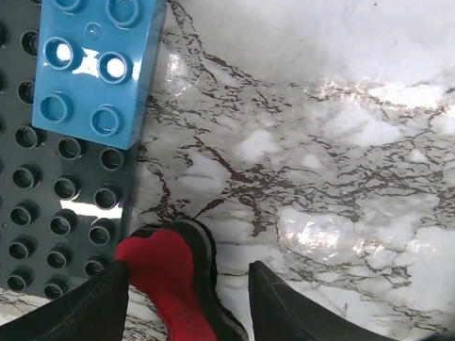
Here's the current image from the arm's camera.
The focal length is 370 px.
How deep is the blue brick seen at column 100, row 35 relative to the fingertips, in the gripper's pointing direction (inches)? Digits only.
1.2
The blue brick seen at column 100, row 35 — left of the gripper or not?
Yes
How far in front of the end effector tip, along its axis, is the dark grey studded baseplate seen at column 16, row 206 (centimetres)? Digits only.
1.7
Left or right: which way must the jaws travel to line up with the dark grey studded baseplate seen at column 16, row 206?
left
